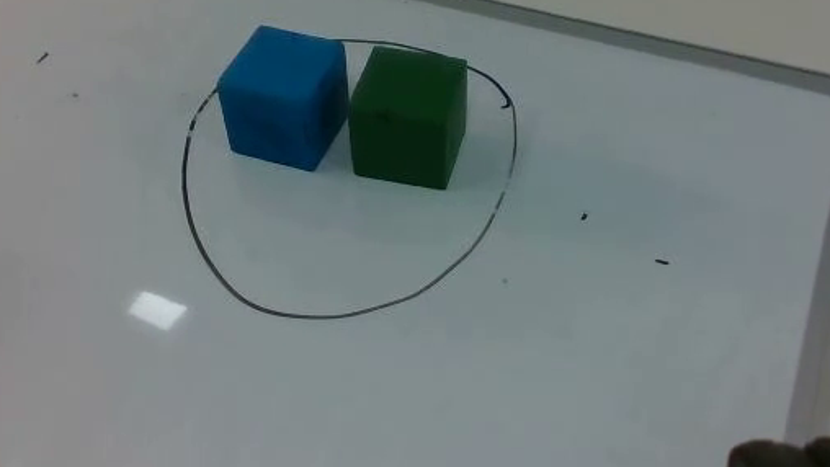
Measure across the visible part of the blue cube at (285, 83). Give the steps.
True size ≈ 6.6 cm
Edge pixels: (269, 160), (296, 34)
Size in the image = √((296 - 269)² + (160 - 34)²) = 129 px
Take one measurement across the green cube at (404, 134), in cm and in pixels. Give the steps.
True size ≈ 6.5 cm
Edge pixels: (396, 182), (418, 53)
Size in the image = √((418 - 396)² + (182 - 53)²) = 131 px
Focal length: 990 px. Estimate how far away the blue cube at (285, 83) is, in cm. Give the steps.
Depth = focal length · true size / size in the image = 990 · 6.6 / 129 = 50.7 cm
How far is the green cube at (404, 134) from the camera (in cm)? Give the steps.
Depth = focal length · true size / size in the image = 990 · 6.5 / 131 = 49.1 cm
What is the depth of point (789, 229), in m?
0.490
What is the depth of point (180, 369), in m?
0.443
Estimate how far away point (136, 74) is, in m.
0.578
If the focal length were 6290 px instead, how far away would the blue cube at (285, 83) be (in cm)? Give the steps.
Depth = focal length · true size / size in the image = 6290 · 6.6 / 129 = 321.8 cm
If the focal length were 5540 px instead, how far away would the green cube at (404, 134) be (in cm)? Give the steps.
Depth = focal length · true size / size in the image = 5540 · 6.5 / 131 = 274.9 cm
